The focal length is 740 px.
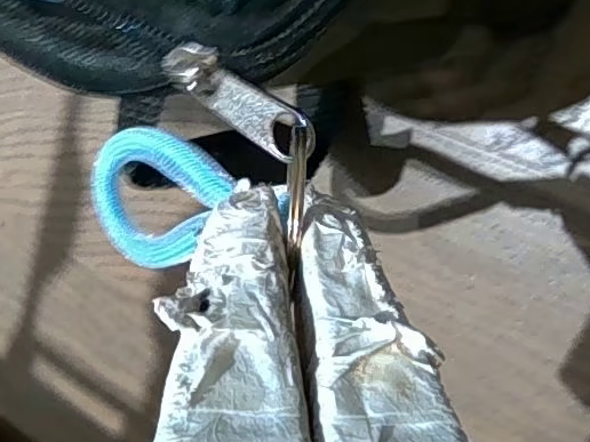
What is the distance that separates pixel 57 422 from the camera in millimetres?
428

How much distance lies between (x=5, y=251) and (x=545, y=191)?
0.303 metres

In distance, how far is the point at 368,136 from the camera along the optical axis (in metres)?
0.302

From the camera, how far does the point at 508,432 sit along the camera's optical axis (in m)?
0.296

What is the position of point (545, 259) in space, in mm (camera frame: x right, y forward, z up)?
(90, 278, -14)

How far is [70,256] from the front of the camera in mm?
396

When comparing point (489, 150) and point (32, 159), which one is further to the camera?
point (32, 159)

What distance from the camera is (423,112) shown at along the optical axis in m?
0.290

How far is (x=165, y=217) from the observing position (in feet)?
1.179

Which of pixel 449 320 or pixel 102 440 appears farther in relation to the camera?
pixel 102 440

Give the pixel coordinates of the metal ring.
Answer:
(297, 174)

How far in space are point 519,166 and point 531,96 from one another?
0.025 meters

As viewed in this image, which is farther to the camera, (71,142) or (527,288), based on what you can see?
(71,142)

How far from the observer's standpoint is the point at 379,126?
299mm

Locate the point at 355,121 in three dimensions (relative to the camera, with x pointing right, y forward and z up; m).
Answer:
(0.023, 0.304, 0.040)

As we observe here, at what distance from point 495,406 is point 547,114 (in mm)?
114

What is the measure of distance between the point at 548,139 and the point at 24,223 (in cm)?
28.2

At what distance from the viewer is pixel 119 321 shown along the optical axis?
1.268ft
